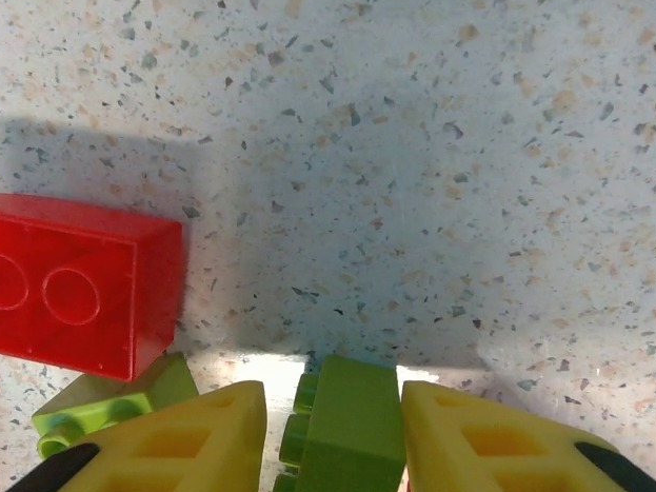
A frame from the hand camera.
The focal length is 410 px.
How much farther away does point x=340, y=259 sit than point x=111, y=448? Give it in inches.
about 1.5 inches
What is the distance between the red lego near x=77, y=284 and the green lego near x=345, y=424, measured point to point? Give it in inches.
about 2.5 inches
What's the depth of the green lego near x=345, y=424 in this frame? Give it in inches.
about 3.3 inches
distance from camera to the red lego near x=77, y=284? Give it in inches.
about 3.3 inches
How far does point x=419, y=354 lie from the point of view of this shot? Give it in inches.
about 4.1 inches
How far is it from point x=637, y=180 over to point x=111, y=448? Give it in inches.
about 4.4 inches
